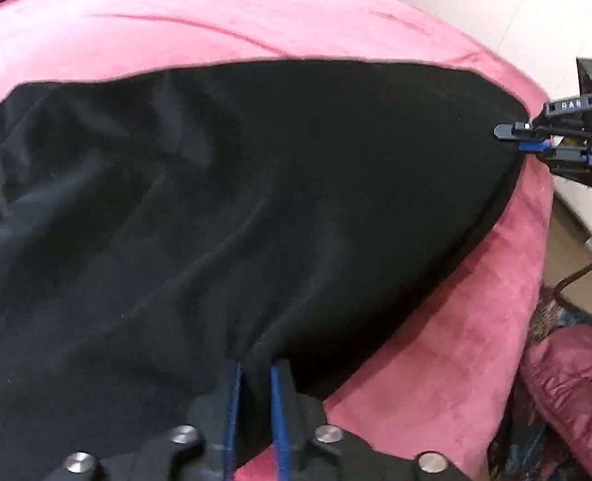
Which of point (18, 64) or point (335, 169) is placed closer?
point (335, 169)

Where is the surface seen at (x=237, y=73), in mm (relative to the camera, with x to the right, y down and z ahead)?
(-35, -110, 203)

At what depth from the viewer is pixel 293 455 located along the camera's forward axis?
0.214 ft

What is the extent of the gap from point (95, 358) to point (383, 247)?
0.135 metres

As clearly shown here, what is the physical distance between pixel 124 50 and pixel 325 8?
0.410m

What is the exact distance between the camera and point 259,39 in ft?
1.079

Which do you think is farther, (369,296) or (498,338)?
(498,338)

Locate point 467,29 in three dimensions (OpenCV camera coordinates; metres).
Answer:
(0.983, -1.190, 1.473)

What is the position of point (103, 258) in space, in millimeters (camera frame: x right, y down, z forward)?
(-84, 6, 134)

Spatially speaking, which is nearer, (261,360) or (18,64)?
(261,360)

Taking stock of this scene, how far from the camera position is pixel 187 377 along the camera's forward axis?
0.112 meters

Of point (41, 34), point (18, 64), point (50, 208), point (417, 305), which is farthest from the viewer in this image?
point (41, 34)

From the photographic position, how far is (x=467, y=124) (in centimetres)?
27.1

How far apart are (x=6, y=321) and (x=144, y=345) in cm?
6.7

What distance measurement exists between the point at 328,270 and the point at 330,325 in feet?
0.080

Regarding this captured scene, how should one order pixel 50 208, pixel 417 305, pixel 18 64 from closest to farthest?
pixel 50 208
pixel 417 305
pixel 18 64

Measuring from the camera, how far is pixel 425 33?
2.077 feet

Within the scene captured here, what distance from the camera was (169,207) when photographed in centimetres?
15.2

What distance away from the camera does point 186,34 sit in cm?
30.7

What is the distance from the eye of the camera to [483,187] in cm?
22.2

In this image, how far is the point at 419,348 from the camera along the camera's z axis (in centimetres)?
16.3

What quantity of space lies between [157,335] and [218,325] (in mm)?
24

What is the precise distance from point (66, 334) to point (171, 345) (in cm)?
4.5
